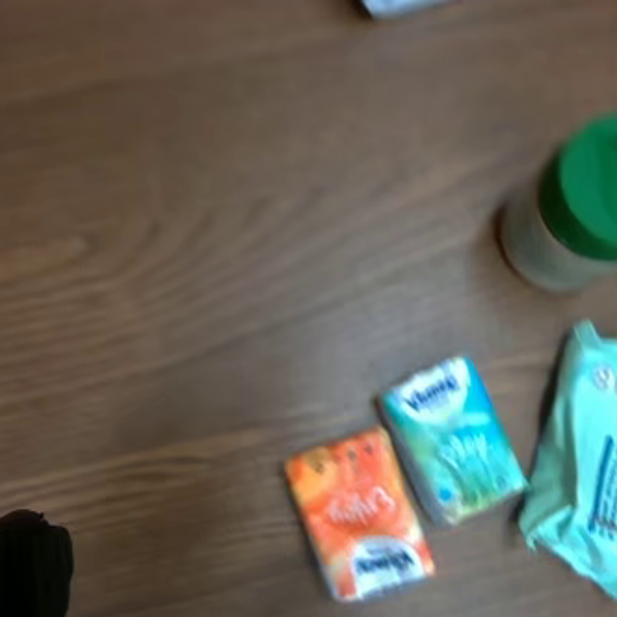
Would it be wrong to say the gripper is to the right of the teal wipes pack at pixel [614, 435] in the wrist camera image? Yes.
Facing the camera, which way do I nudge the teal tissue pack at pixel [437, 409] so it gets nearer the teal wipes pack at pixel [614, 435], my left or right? Left.
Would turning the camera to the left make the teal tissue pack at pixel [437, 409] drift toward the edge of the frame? Yes.
